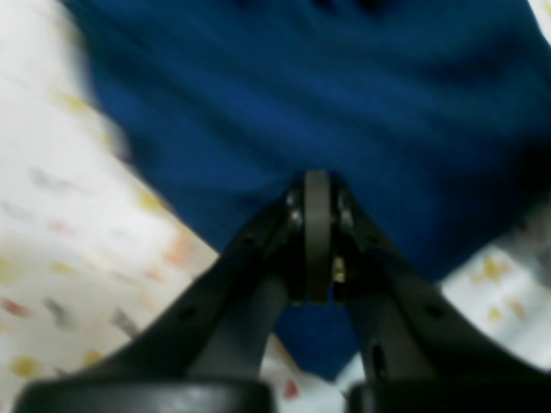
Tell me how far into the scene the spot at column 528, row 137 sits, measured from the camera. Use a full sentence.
Along the camera's viewing axis, the spot at column 528, row 137 is 16.2 centimetres out.
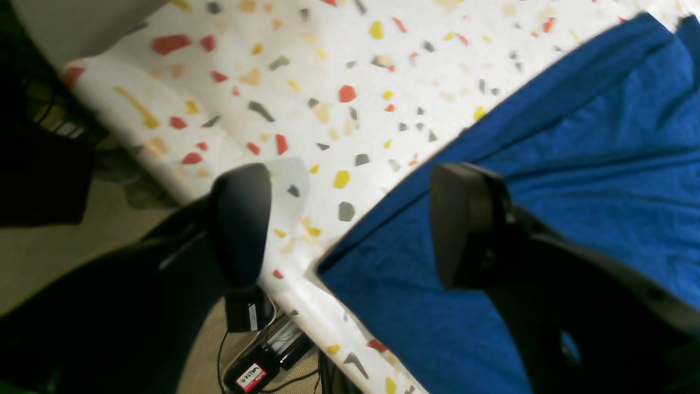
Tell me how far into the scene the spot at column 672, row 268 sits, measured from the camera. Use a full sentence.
Along the camera's viewing axis, the spot at column 672, row 268 is 26.6 centimetres out.
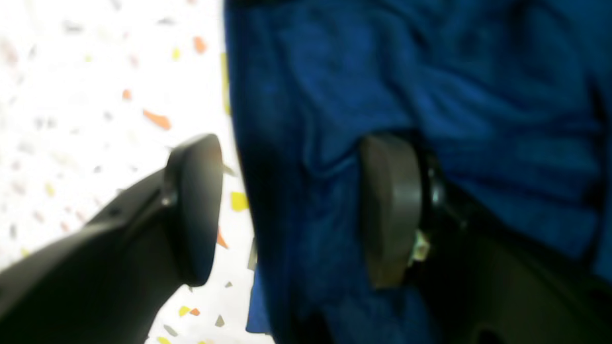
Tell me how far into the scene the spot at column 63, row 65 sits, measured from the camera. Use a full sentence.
Along the camera's viewing axis, the spot at column 63, row 65 is 20.4 centimetres out.
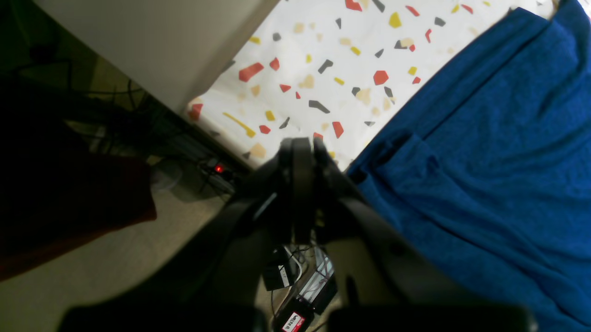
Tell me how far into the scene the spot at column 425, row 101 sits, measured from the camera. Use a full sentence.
Along the camera's viewing axis, the spot at column 425, row 101 is 22.2 centimetres out.
